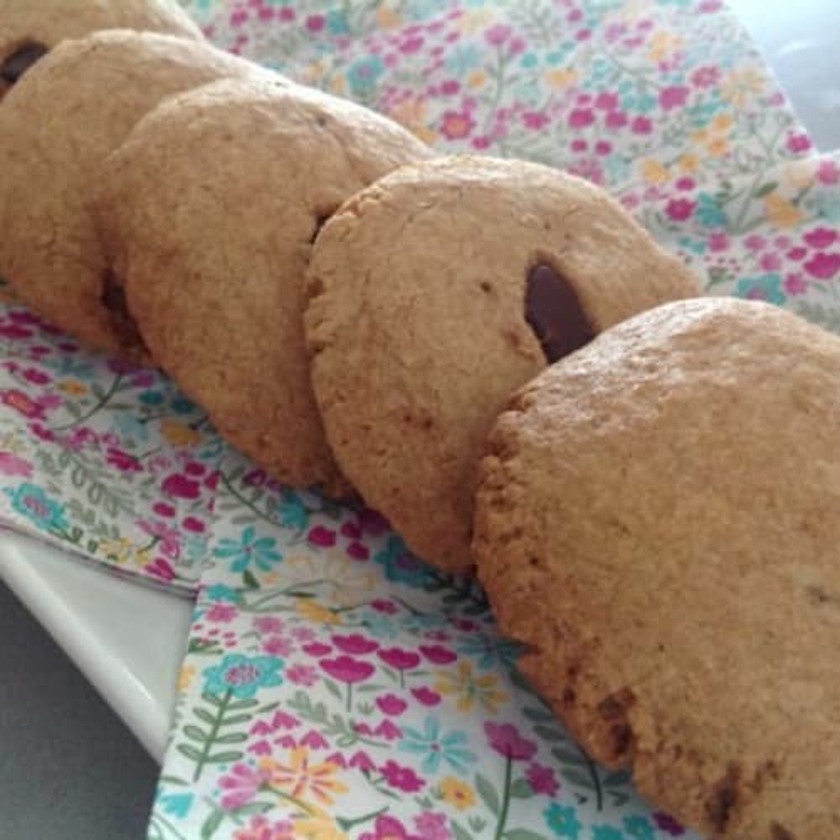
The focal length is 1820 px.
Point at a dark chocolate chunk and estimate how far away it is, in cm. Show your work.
Position in the image: (555, 313)
Opposite edges: (536, 264), (570, 351)
Apparent size = √((570 - 536)² + (351 - 264)²) = 93 px
True size ≈ 1.6 cm
Distance = focal length × true size / apparent size = 1820 × 1.6 / 93 = 31.3 cm
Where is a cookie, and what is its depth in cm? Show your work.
Position in the image: (461, 323)
Opposite edges: (346, 474), (565, 175)
Apparent size = √((565 - 346)² + (474 - 175)²) = 371 px
True size ≈ 6.3 cm
Distance = focal length × true size / apparent size = 1820 × 6.3 / 371 = 30.9 cm
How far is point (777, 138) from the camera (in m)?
0.400
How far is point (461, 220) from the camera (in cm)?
31.6
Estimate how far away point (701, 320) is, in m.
0.297
